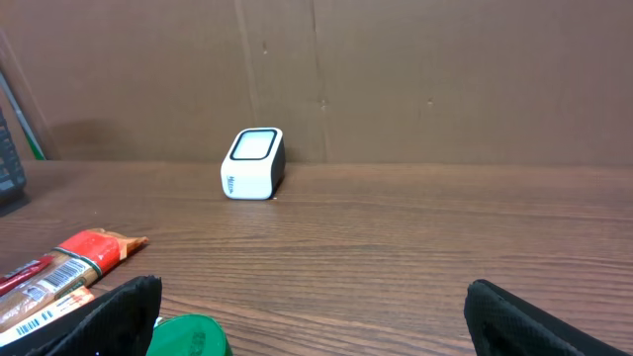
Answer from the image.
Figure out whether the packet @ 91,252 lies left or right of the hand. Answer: left
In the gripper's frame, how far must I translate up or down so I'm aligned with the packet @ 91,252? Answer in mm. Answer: down by 179mm
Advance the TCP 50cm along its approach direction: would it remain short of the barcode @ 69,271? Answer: no
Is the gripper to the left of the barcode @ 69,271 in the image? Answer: no
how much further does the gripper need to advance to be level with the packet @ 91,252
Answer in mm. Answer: 247mm
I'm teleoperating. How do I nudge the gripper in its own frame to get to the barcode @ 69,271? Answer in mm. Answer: left by 284mm, then down by 181mm, then forward by 215mm
